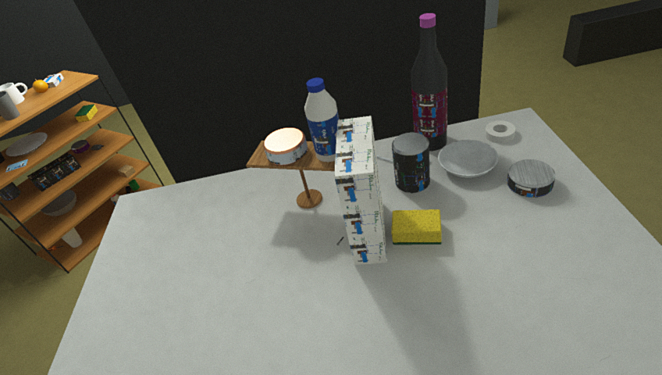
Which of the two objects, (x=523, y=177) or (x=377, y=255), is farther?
(x=523, y=177)

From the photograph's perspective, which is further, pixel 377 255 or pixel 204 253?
pixel 204 253

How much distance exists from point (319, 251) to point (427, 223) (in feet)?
0.697

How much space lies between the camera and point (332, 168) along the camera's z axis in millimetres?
790

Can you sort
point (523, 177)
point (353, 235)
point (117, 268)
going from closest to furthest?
point (353, 235)
point (523, 177)
point (117, 268)

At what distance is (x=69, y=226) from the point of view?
2048 millimetres

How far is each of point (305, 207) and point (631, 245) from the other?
59.9 centimetres

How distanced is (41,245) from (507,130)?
6.689 ft

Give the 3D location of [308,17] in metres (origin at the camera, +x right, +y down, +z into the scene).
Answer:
(-0.062, -0.472, 1.166)

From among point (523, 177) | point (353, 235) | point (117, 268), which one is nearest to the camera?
point (353, 235)

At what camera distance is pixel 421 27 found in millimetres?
822

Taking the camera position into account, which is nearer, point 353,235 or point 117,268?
point 353,235

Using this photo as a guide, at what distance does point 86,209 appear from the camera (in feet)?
6.969

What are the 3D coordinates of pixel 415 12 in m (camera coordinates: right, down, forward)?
(0.241, -0.496, 1.191)

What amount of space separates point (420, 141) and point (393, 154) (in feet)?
0.189

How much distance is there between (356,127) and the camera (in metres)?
0.720

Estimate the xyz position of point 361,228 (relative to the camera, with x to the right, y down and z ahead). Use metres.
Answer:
(0.051, 0.069, 0.708)

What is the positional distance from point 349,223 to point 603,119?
2122 millimetres

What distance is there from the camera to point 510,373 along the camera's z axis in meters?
0.589

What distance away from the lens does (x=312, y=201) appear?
913mm

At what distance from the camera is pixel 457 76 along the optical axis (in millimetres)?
1338

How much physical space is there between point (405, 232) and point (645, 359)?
38.3 centimetres

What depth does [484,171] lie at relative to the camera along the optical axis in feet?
2.910
